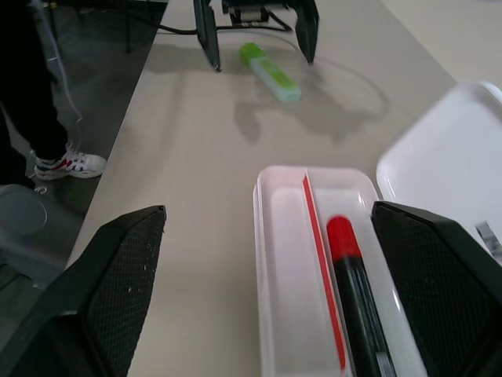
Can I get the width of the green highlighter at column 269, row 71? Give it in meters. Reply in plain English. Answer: Close to 0.025 metres.
